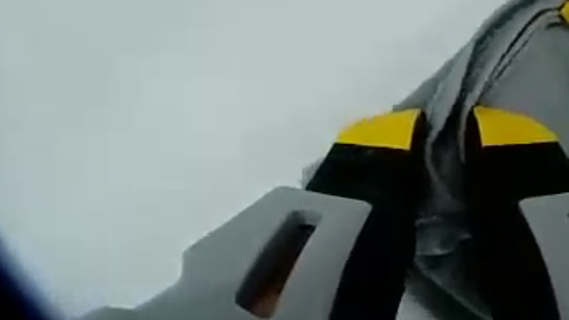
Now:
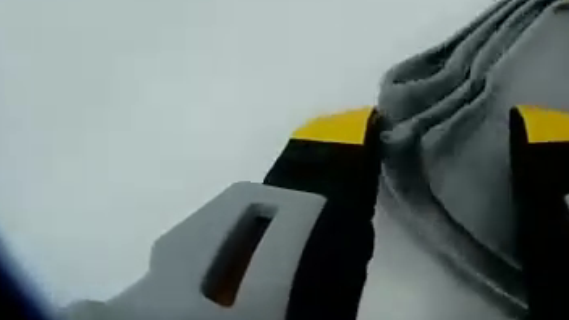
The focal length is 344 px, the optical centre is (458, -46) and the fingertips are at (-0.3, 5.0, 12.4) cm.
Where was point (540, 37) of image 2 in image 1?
[535, 55]
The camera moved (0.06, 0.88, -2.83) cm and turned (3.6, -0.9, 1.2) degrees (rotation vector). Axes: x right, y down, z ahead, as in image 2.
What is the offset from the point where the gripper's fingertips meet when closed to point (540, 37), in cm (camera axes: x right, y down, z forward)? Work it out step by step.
In image 1: (535, 55)
Lens distortion: small
Corrected for the turn = (535, 55) rotated by (-3.6, 0.9, -1.2) degrees = (545, 78)
Disparity in y = 78 − 37 = 41 px
Pixels from centre = 78 − (-46) = 124 px
Depth = (focal length × move down − pixels from centre × move ahead) / disparity = (344 × 0.88 − 124 × (-2.83)) / 41 = (302.72 − (-350.92)) / 41 = 653.64 / 41 = 15.9 cm
Right of the camera ≈ 4.0 cm
Down from the camera ≈ 4.0 cm
From the fingertips = (right, down, depth) − fingertips = (4.0, 4.0, 15.9) − (-0.3, 5.0, 12.4) = (4.3, -1.0, 3.5) cm
Between the fingers? no
